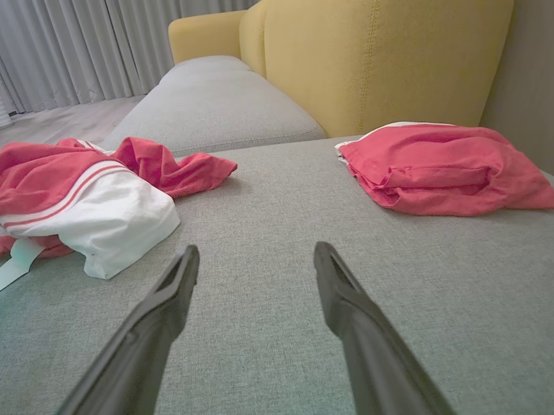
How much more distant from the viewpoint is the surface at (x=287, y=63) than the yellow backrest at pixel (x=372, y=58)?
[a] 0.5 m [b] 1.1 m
a
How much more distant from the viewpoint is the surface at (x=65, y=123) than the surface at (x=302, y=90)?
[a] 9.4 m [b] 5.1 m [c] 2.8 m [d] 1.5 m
d
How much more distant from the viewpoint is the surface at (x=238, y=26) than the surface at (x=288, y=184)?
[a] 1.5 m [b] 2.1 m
b
